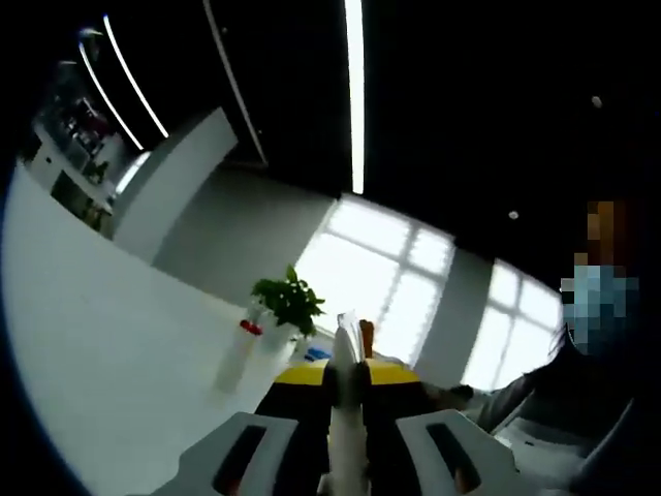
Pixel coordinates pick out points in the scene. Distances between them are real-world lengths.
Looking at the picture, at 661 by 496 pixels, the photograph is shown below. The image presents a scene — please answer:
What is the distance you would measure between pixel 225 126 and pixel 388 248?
2.887m

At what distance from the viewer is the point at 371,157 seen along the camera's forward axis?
8.177 feet

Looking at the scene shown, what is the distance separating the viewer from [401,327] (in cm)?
237.9

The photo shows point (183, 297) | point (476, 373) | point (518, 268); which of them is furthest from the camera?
point (518, 268)

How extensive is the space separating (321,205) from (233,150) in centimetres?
194.0

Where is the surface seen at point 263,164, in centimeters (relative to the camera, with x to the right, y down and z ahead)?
(-127.6, -161.4, 321.6)

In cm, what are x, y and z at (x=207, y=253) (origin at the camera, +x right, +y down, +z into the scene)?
(-198.8, -12.8, 281.9)

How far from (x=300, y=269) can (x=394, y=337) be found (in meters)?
1.394

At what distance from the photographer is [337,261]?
2714mm

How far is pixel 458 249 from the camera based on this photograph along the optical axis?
2687 mm

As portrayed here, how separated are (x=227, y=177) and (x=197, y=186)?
3.652ft

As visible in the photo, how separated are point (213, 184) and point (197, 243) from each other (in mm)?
1251

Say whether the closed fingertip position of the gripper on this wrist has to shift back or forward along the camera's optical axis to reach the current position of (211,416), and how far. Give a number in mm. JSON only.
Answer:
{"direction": "forward", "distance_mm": 60}

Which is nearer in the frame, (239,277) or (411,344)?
(411,344)

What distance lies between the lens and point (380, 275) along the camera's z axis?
2623 millimetres

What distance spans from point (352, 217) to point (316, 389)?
2.939 meters

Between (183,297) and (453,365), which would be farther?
(453,365)

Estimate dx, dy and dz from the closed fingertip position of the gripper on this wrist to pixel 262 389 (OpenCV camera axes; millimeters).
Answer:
(-158, 210, 252)

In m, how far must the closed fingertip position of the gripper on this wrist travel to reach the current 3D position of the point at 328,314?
2.423

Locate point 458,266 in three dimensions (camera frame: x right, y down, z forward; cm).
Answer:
(154.5, 5.0, 259.8)

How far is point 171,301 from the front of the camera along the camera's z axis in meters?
0.539

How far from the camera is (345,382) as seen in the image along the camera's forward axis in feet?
0.326

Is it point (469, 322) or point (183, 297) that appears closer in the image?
point (183, 297)

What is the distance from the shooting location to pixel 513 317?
88.86 inches

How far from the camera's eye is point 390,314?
8.008 ft

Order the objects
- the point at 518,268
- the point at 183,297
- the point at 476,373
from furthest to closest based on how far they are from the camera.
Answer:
the point at 518,268 > the point at 476,373 > the point at 183,297

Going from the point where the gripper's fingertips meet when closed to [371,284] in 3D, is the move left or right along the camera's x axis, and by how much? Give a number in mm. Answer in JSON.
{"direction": "right", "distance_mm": 365}
